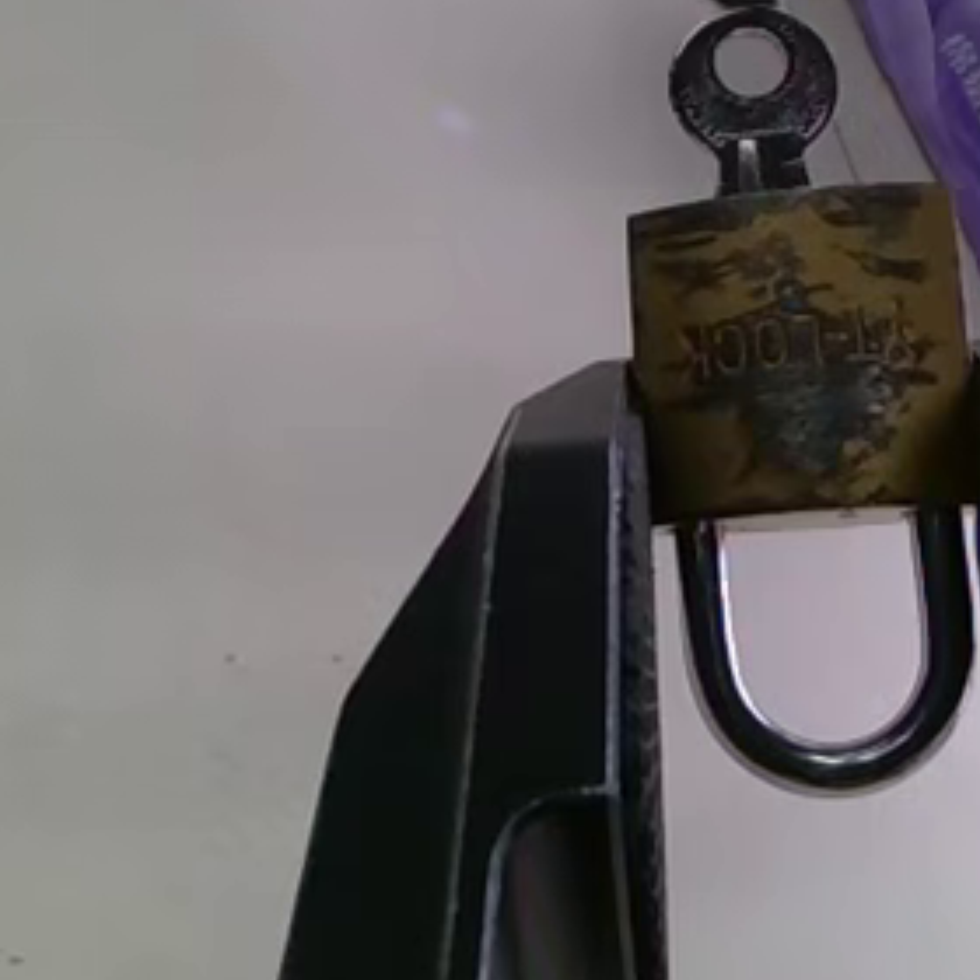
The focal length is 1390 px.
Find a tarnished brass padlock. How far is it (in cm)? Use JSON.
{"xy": [799, 323], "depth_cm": 9.7}
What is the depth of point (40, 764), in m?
0.146
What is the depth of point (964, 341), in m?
0.098
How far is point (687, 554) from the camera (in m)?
0.098
